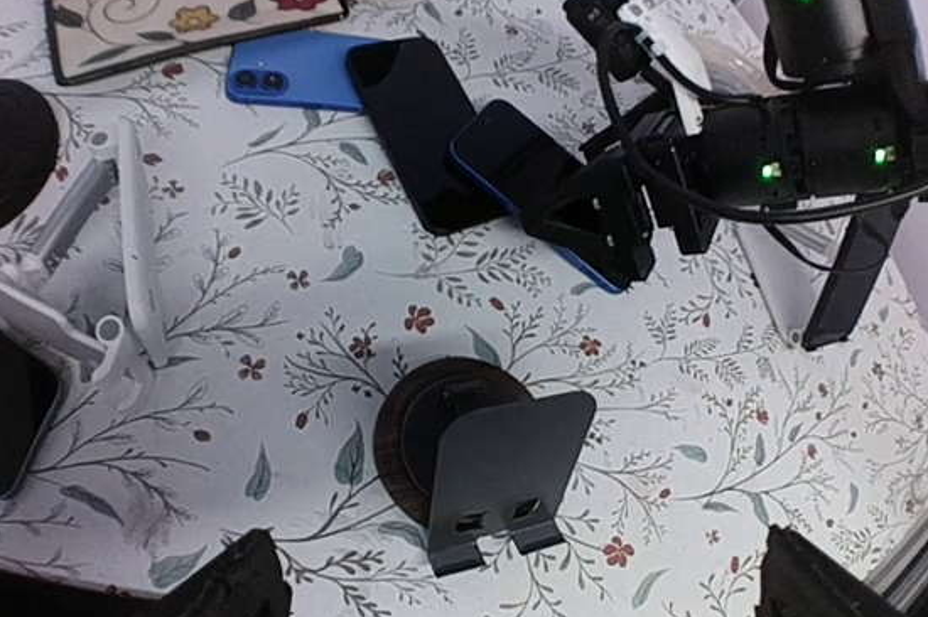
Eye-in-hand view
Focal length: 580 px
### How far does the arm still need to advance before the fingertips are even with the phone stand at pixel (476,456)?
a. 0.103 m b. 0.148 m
a

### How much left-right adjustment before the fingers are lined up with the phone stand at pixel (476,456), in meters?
0.018 m to the left.

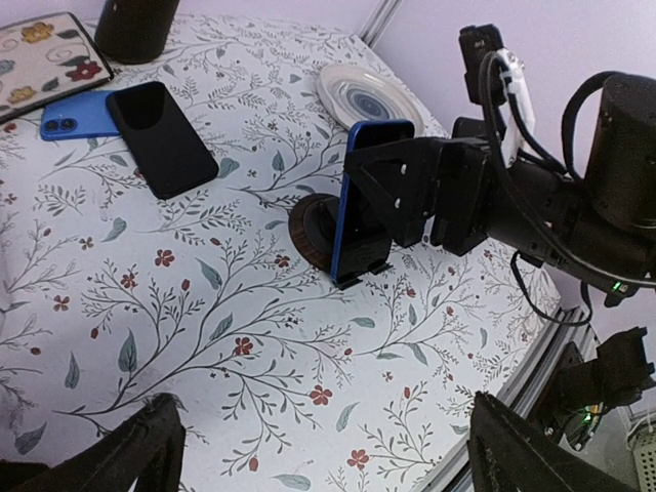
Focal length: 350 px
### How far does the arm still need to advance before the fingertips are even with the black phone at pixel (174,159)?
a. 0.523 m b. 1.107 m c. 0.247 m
c

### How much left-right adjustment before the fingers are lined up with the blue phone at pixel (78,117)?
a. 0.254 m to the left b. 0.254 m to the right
a

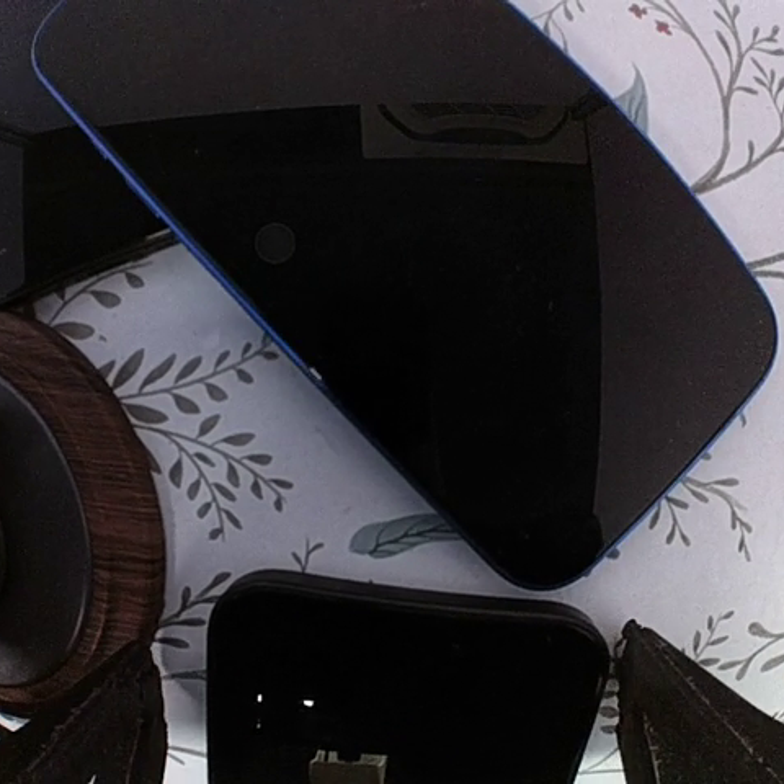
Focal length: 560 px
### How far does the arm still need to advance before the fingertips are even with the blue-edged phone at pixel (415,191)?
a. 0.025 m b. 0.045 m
a

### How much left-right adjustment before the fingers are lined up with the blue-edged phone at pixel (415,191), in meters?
0.004 m to the right.

